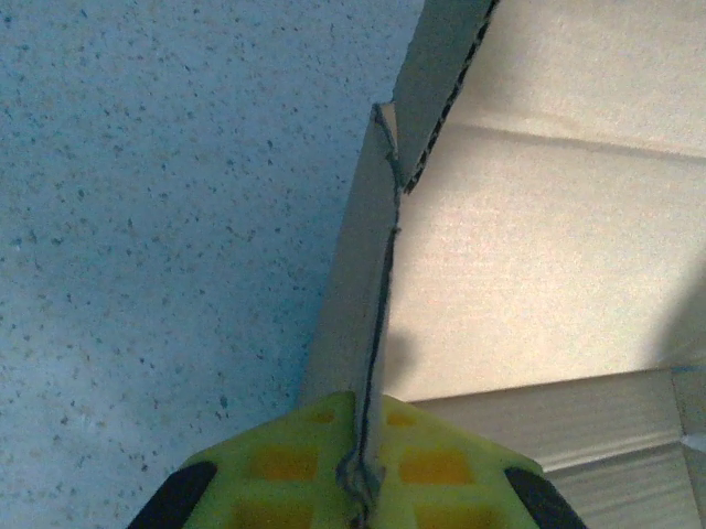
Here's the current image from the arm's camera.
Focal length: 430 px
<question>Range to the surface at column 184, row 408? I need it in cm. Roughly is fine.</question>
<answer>20 centimetres.</answer>
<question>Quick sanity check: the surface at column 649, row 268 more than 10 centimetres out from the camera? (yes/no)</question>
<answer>Yes.</answer>
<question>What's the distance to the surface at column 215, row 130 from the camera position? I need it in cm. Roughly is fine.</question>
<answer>24 centimetres.</answer>
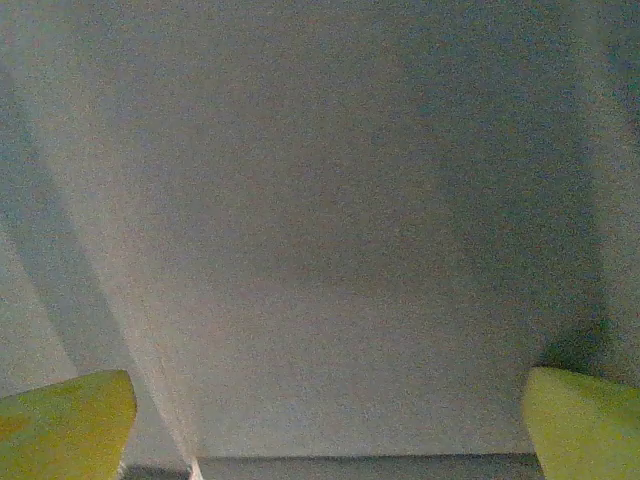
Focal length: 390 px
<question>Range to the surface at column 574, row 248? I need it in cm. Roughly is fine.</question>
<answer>9 centimetres.</answer>
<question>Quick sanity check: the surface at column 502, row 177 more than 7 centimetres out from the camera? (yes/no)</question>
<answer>Yes.</answer>
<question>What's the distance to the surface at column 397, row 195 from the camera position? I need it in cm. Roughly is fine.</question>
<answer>10 centimetres.</answer>
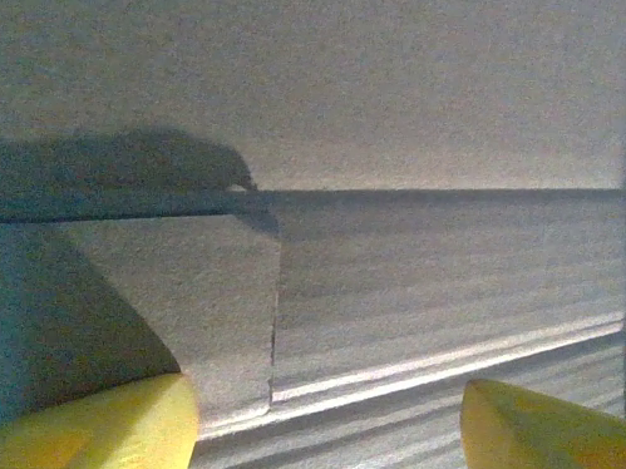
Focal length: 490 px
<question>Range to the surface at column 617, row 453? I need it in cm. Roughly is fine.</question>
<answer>7 centimetres.</answer>
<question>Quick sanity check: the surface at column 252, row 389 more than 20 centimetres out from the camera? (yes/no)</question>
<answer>No.</answer>
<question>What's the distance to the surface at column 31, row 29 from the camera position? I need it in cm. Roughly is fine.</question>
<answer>7 centimetres.</answer>
